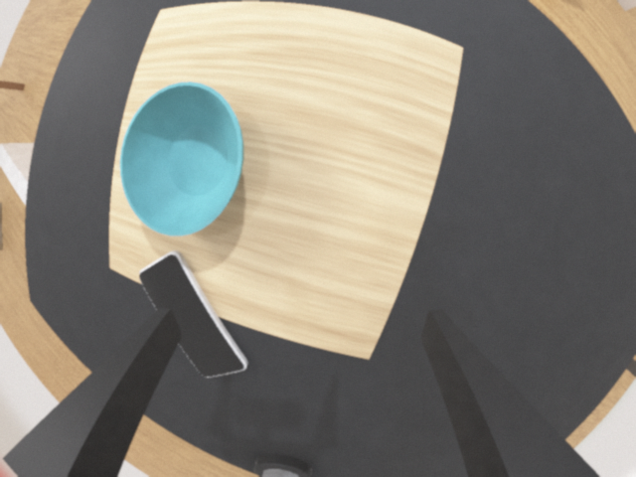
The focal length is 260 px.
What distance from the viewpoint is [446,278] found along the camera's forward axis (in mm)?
207

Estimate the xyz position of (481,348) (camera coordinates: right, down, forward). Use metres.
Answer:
(0.173, 0.116, 0.220)

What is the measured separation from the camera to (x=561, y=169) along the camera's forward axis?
0.560 ft

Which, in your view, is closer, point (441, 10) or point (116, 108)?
point (441, 10)

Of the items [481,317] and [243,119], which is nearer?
[243,119]

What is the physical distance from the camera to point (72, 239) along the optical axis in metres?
0.240

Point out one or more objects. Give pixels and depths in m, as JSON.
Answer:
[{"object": "bowl", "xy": [181, 158], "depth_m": 0.198}, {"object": "phone", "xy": [192, 316], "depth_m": 0.229}]

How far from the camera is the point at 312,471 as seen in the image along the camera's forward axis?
0.296 meters

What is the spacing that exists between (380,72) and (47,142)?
1.476 feet

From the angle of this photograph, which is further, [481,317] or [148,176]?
[481,317]

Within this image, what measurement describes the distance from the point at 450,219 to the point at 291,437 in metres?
0.326

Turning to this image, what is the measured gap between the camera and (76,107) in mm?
198

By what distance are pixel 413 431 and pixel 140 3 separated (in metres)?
0.633

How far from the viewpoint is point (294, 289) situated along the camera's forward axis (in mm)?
220

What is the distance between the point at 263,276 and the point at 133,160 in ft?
0.510

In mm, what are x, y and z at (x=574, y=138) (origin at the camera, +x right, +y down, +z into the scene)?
(267, -104, 160)

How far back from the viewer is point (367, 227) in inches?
7.97

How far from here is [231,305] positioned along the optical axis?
9.07 inches
